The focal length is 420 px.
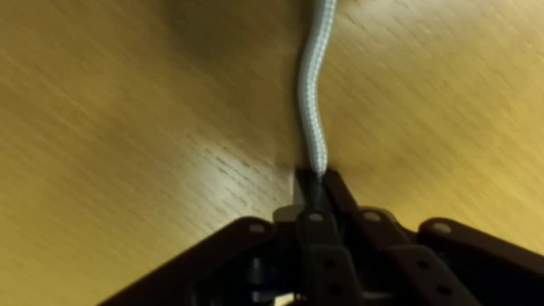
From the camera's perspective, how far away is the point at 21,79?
0.152m

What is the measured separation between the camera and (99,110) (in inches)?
6.22

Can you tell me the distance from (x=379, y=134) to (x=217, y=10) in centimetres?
7.7

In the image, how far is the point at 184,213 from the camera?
0.178m

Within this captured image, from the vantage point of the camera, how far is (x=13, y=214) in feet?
0.575

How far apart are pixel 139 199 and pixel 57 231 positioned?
0.135 feet

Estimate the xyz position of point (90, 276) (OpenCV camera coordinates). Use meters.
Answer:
(-0.083, 0.057, 0.190)

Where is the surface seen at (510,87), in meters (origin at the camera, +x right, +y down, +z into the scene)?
(0.087, -0.024, 0.161)

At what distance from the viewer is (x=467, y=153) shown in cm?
17.2

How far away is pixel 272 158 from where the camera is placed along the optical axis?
169 mm

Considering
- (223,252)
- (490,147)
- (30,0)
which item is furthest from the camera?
(490,147)

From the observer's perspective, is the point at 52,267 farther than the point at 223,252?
Yes

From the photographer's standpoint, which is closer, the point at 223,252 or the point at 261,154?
the point at 223,252

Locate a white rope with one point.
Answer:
[315, 64]

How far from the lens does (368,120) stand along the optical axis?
0.538ft

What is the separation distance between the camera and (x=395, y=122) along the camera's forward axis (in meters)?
0.165

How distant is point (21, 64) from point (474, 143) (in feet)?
0.573

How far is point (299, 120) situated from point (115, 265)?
10.6cm
